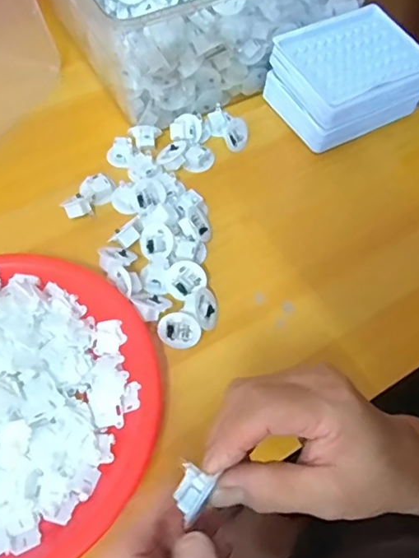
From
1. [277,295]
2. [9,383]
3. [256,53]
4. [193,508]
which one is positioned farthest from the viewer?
[256,53]

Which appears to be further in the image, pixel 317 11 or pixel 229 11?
pixel 317 11

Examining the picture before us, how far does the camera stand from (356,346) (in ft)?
1.372

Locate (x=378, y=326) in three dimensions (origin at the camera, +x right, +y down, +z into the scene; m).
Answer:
(0.141, 0.039, 0.436)

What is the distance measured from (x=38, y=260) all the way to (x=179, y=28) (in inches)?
9.52

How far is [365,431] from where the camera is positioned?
0.860 ft

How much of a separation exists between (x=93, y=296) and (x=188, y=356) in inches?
3.50

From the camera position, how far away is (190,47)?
0.465 m

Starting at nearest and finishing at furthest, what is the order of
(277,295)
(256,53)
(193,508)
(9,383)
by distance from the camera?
1. (193,508)
2. (9,383)
3. (277,295)
4. (256,53)

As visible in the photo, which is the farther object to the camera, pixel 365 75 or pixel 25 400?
pixel 365 75

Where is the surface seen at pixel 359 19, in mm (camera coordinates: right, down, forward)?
(151, -261, 503)

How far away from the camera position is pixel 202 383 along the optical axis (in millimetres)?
397

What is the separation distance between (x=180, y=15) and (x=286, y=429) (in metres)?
0.372

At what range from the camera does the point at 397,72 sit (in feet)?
1.561

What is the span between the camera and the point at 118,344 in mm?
394

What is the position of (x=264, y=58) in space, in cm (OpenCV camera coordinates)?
(5.6, -22.4, 51.0)

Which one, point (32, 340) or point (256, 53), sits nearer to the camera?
point (32, 340)

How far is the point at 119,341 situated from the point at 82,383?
0.039 metres

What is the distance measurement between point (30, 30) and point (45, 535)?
1.624ft

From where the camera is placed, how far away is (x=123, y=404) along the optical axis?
1.229 feet

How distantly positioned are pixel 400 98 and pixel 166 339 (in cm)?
32.3

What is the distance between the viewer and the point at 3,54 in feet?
1.834

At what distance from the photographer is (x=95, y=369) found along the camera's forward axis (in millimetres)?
387
